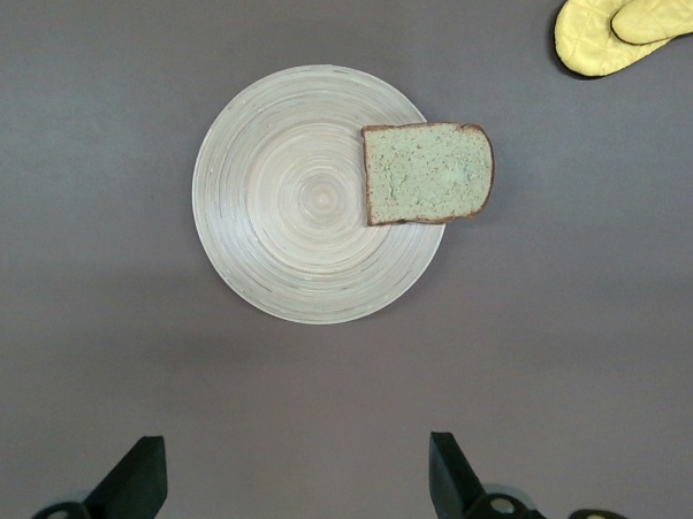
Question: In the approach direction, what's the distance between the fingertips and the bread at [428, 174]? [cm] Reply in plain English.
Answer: To be level with the bread at [428, 174], the gripper must still advance 34.6 cm.

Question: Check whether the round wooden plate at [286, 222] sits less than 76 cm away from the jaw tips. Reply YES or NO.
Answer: YES

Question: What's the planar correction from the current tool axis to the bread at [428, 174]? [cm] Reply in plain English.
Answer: For a straight-on approach to the bread at [428, 174], shift the end effector 12.1 cm to the right and 14.4 cm up.

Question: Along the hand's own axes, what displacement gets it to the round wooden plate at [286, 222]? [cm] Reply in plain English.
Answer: The fingertips will meet the round wooden plate at [286, 222] after a gripper-frame move of 4.3 cm to the left, 9.2 cm up and 40.2 cm forward.

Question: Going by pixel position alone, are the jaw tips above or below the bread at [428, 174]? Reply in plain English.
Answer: In the picture, the jaw tips are below the bread at [428, 174].

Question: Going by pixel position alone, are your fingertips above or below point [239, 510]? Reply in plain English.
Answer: In the 2D image, the fingertips are above point [239, 510].

